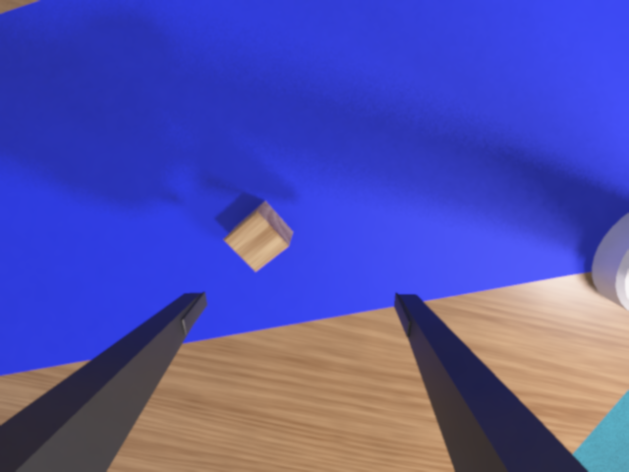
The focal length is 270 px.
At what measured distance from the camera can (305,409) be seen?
10.07 inches

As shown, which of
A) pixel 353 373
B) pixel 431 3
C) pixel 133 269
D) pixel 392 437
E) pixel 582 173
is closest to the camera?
pixel 431 3

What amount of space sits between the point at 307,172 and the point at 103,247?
16.4 centimetres

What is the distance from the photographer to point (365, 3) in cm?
14.7

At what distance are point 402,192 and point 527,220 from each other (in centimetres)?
9.1

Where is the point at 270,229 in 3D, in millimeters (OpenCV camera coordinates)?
(-27, -4, 162)

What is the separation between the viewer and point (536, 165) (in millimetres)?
174

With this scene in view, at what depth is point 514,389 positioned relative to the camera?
0.24m

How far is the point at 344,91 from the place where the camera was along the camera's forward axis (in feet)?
0.53

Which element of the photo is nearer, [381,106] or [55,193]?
[381,106]

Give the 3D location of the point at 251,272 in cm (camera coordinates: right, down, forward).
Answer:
(-4.9, 2.8, 20.6)

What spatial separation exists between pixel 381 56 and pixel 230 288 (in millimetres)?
188

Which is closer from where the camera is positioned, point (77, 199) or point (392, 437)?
point (77, 199)

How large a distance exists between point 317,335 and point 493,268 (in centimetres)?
14.6

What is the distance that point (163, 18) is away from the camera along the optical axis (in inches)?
5.96

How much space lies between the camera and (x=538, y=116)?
0.16 m

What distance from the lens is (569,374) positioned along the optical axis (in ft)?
0.76
